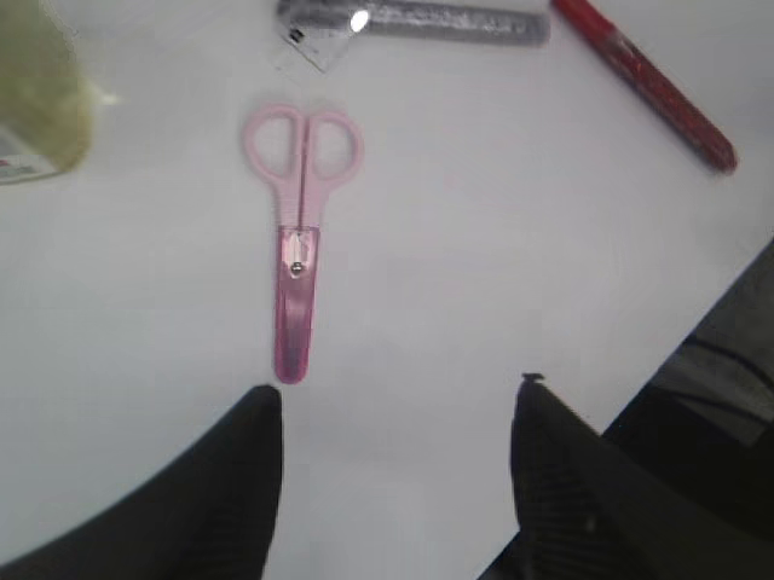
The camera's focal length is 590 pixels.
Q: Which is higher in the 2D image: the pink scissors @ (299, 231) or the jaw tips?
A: The pink scissors @ (299, 231).
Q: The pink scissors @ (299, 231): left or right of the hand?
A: Left.
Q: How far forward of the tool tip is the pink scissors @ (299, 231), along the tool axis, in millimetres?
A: 149 millimeters.
